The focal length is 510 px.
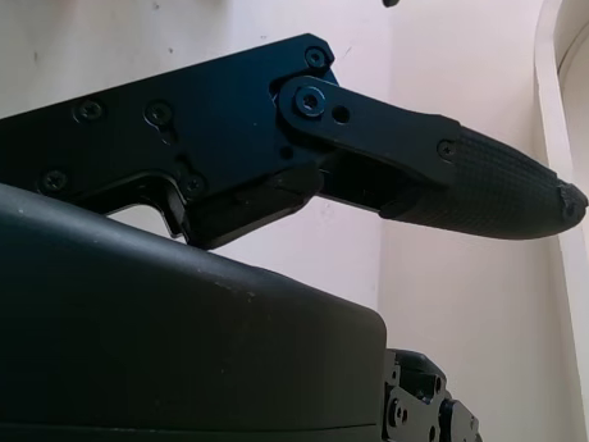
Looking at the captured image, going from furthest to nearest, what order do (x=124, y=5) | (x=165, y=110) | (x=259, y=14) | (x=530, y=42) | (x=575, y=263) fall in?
1. (x=530, y=42)
2. (x=575, y=263)
3. (x=259, y=14)
4. (x=124, y=5)
5. (x=165, y=110)

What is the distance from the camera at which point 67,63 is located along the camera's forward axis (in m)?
0.219

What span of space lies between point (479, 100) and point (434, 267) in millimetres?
324

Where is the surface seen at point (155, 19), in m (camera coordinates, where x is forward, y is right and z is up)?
(0.270, -0.074, 0.107)

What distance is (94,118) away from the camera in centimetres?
8.0

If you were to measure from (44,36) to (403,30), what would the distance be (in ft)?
2.819

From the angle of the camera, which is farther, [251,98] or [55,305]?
[251,98]

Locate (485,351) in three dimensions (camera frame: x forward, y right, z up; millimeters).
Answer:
(650, 252, -172)

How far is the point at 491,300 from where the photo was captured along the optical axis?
2.215 feet

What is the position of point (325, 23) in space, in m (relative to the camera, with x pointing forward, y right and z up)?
(0.506, 0.032, 0.203)

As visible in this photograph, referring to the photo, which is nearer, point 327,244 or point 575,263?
point 327,244

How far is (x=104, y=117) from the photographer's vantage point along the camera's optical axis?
3.18 inches

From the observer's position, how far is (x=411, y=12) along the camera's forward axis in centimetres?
96.1

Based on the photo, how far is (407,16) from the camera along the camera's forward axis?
96.0 centimetres

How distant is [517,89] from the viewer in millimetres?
830

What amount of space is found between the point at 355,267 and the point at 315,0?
0.892ft

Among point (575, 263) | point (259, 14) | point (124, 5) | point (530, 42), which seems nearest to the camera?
point (124, 5)

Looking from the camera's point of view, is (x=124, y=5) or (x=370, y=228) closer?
(x=124, y=5)

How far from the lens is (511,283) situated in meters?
0.674

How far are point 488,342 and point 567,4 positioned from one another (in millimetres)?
605

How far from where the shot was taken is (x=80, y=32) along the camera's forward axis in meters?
0.225

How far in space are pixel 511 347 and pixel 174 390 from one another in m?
0.664
